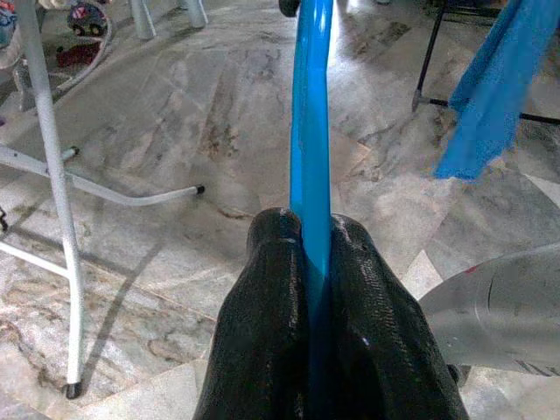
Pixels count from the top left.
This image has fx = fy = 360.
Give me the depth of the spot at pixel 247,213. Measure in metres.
1.018 m
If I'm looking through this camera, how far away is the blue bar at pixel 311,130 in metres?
0.089 m
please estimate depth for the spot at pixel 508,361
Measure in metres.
0.308 m
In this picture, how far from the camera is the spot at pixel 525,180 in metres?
1.074 m
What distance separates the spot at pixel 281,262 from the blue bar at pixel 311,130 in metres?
0.038 m
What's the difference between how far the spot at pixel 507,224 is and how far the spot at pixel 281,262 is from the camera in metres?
0.918 m
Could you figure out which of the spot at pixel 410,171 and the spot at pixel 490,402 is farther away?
the spot at pixel 410,171
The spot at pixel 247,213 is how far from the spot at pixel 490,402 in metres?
0.715 m
